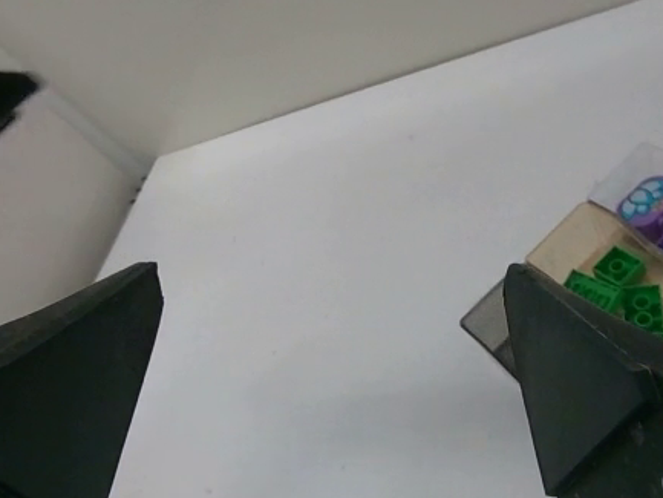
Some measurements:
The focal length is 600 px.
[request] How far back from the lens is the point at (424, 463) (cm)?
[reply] 54.9 centimetres.
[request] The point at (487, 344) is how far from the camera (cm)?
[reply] 55.8 centimetres.
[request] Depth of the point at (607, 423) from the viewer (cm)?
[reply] 9.0 centimetres.
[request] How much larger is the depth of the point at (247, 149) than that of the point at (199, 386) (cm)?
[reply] 27.3 centimetres.
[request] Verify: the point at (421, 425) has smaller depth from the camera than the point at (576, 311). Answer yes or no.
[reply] No.
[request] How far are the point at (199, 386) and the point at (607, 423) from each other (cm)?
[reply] 70.9 centimetres.
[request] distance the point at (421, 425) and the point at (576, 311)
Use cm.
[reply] 49.0 centimetres.
